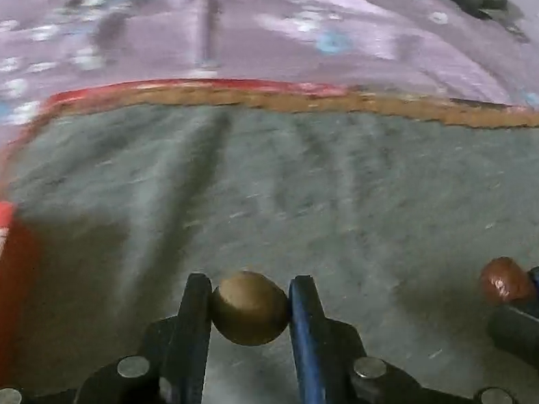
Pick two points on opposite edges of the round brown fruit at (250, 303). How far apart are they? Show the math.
Real size ≈ 2.1 cm
Opposite edges: (250, 271), (250, 346)
Size in the image = 346 - 271 = 75 px
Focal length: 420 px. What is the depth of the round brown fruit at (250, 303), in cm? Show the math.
Distance = focal length × real size / size in the image = 420 × 2.1 / 75 = 11.8 cm
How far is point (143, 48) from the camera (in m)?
0.286
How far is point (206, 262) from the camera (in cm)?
18.3
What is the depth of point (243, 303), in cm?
10.8
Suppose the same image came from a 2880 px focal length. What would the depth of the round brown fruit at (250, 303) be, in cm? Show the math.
Distance = focal length × real size / size in the image = 2880 × 2.1 / 75 = 80.6 cm
